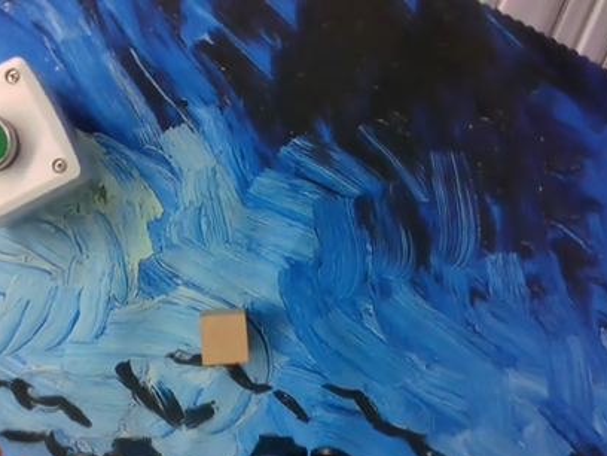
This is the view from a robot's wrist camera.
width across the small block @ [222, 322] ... 1 in
